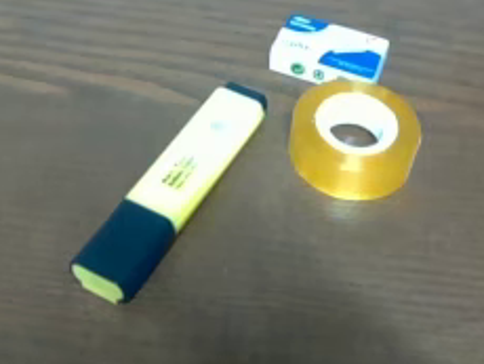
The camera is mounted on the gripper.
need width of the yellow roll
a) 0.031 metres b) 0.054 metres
b
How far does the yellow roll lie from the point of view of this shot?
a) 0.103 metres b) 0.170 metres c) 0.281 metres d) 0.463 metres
c
